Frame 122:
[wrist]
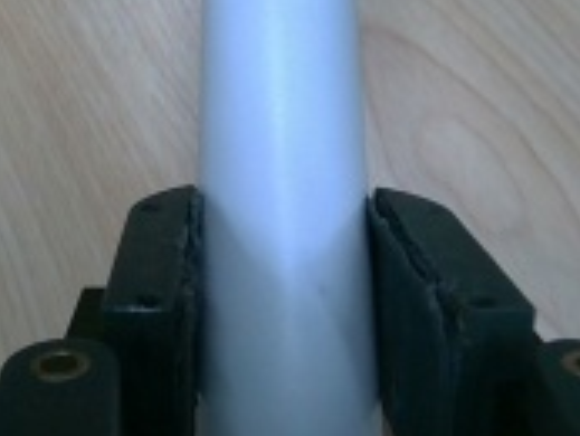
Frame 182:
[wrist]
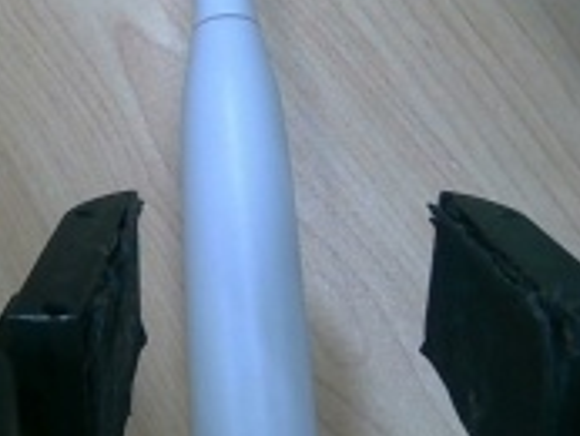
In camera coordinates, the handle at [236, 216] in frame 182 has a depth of fifteen centimetres.
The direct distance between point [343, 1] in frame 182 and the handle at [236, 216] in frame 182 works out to seven centimetres.
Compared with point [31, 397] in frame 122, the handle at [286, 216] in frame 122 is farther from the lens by three centimetres.
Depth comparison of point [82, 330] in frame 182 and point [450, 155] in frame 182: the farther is point [450, 155] in frame 182.
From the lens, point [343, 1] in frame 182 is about nineteen centimetres away.
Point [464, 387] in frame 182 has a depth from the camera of nine centimetres.
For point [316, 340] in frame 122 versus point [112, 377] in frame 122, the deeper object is point [316, 340] in frame 122.
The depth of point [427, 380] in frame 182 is sixteen centimetres.
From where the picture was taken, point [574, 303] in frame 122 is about twelve centimetres away.
